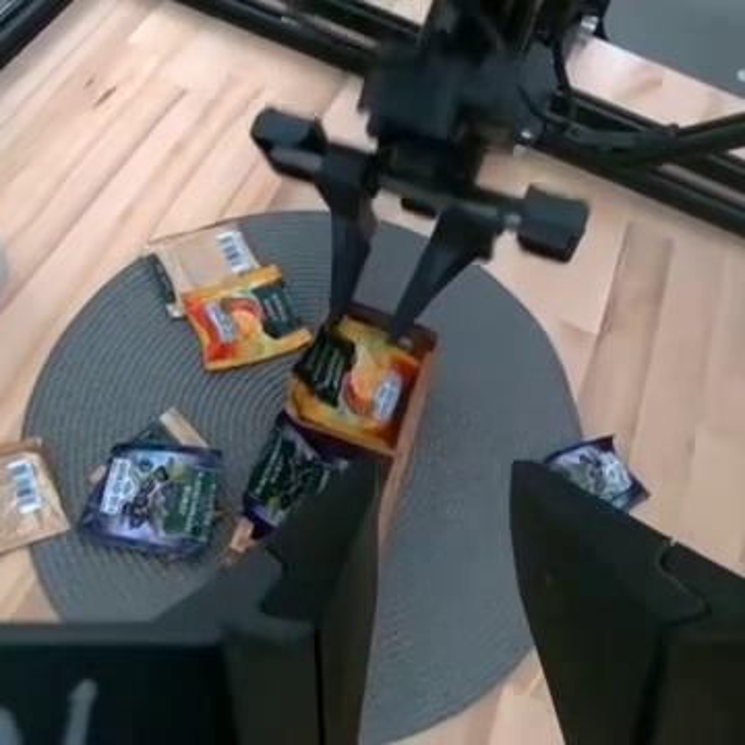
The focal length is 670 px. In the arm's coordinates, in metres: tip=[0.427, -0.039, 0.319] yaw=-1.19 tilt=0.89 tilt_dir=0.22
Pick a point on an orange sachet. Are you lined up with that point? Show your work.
Orange sachet: pixel (365, 388)
Where the gripper would land, going straight down: (296, 690)
Error right in the picture: about 0.029 m
Error up in the picture: about 0.168 m
Picture right, in the arm's axes = (cos(yaw), sin(yaw)) = (cos(-1.19), sin(-1.19)) = (0.372, -0.928)
Picture up, in the arm's axes = (-sin(yaw), cos(yaw)) = (0.928, 0.372)
Move = error right * picture right + error up * picture up = 0.029 * (0.372, -0.928) + 0.168 * (0.928, 0.372) = (0.167, 0.036) m
New position = tip + move = (0.427, -0.039) + (0.167, 0.036) = (0.594, -0.003) m
Length of the move = sqrt(0.167^2 + 0.036^2) = 0.171 m
Lined up (within 0.02 m)? 0.171 >= 0.02, so no
